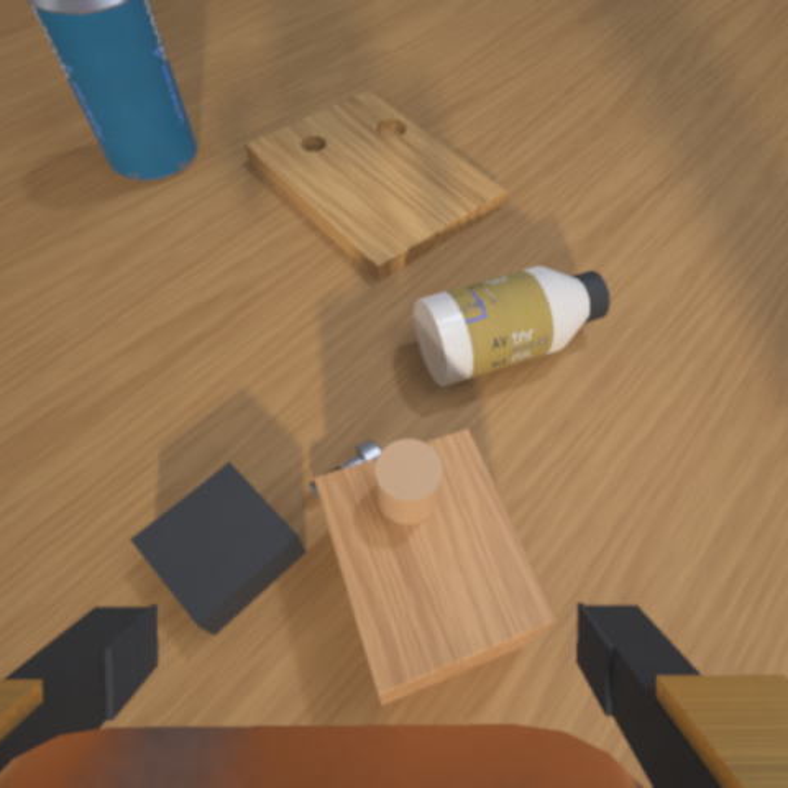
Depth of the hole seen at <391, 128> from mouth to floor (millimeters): 9
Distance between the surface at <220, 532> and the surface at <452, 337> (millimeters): 149
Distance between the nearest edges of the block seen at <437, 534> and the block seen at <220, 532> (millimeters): 14
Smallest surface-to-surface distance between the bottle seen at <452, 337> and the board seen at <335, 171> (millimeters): 51
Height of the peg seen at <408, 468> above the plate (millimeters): 26
